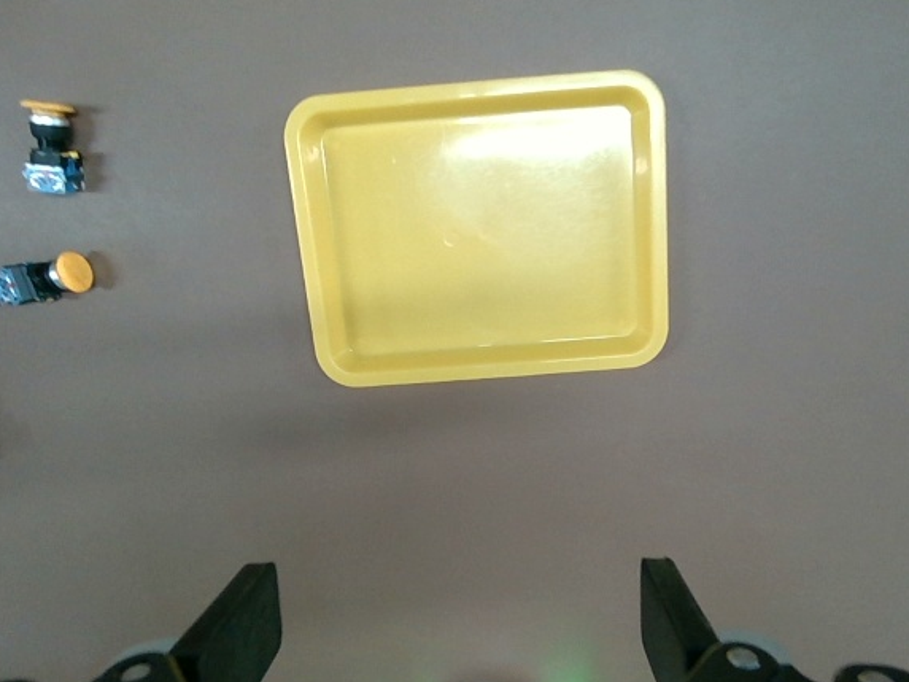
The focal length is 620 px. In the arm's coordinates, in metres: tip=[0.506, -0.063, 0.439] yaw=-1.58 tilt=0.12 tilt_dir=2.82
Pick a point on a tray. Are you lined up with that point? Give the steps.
Tray: pixel (482, 221)
Where the gripper would land: (501, 306)
Offset right in the picture ≈ -0.018 m
Offset up in the picture ≈ 0.080 m
Picture right, in the arm's axes = (cos(yaw), sin(yaw)) = (cos(-1.58), sin(-1.58)) = (-0.009, -1.000)
Picture up, in the arm's axes = (-sin(yaw), cos(yaw)) = (1.000, -0.009)
Move = offset right × picture right + offset up × picture up = -0.018 × (-0.009, -1.000) + 0.080 × (1.000, -0.009) = (0.080, 0.017) m
Target = tip + move = (0.506, -0.063) + (0.080, 0.017) = (0.586, -0.046) m
Distance to move = √(0.080² + 0.017²) = 0.082 m
Lined up (within 0.02 m)? 0.082 ≥ 0.02, so no
